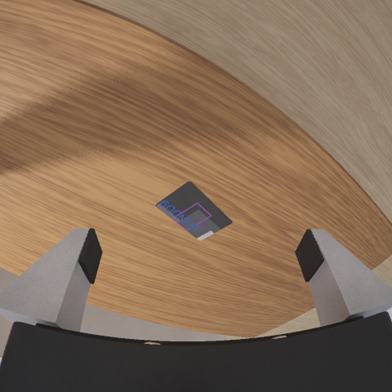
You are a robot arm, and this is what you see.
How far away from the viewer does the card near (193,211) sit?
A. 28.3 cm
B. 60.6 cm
A.
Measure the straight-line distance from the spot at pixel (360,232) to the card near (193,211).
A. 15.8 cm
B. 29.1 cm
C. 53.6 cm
B.
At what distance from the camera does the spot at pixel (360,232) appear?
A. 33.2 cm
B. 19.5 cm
A.
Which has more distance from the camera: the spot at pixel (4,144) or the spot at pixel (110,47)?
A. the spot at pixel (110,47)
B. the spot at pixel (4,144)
B.
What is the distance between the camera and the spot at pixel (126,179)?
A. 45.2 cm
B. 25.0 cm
B.
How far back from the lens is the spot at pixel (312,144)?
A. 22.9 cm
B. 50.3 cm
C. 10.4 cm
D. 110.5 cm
A.
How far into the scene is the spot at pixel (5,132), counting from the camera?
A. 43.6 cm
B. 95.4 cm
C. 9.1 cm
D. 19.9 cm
D.
